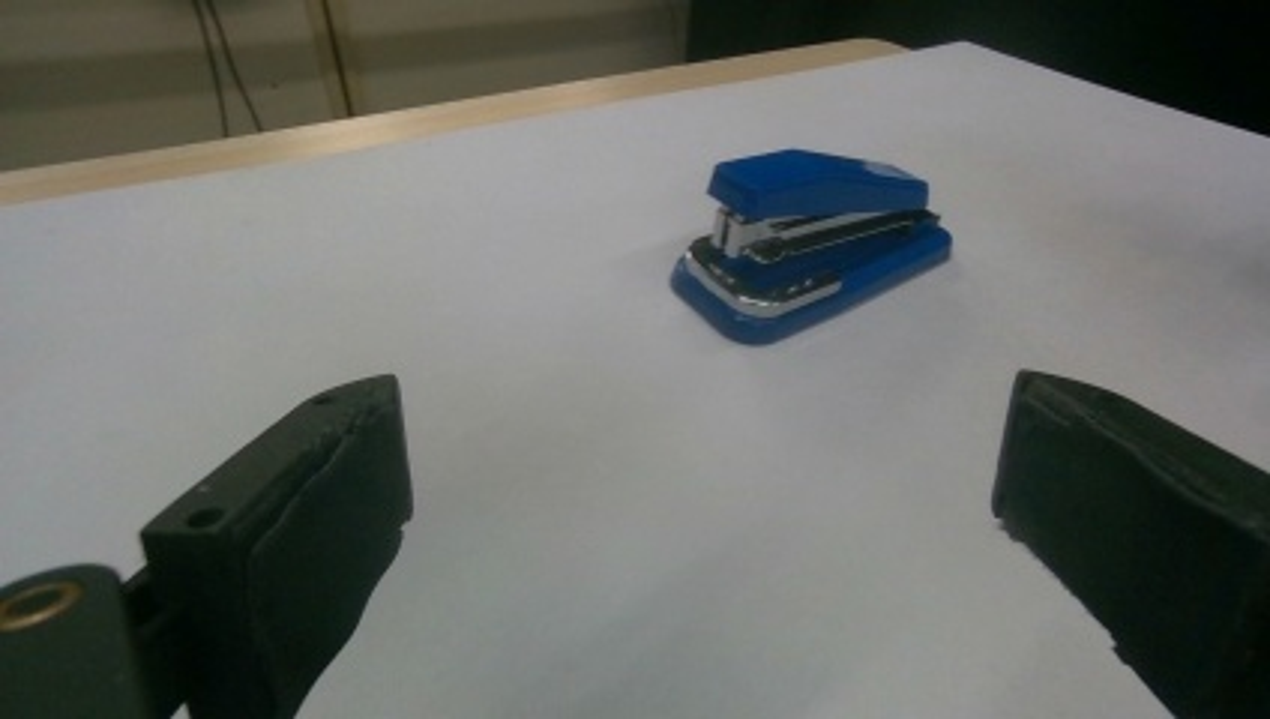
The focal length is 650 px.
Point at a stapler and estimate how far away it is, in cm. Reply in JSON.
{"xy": [828, 232], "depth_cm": 26.8}
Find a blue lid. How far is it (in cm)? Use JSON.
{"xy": [792, 184], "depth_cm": 23.4}
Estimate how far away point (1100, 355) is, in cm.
26.0
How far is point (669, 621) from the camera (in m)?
0.167
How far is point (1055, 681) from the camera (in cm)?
16.0
